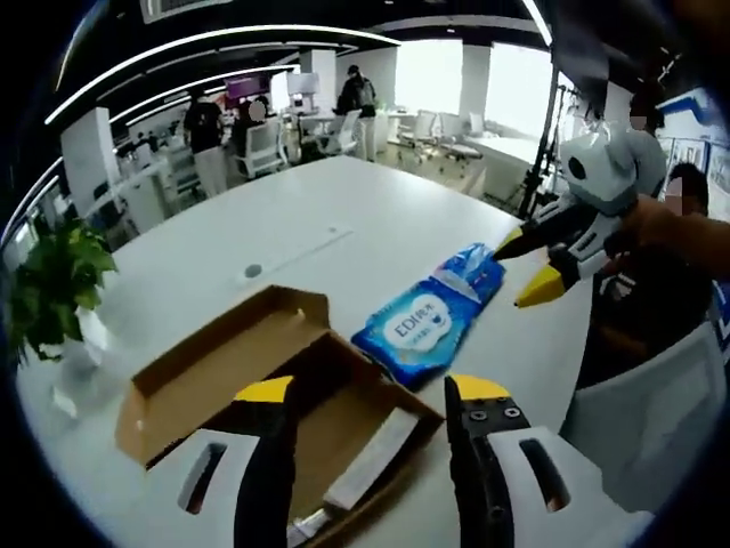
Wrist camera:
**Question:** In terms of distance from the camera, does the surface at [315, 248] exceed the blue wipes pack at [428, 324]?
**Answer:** Yes

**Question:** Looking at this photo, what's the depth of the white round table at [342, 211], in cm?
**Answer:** 64.1 cm

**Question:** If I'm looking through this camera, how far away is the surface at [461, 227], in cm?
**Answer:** 59.1 cm

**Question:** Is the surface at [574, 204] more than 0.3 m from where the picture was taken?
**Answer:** No

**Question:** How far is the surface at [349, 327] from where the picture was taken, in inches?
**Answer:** 14.3 in

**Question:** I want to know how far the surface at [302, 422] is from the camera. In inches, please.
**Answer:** 9.7 in

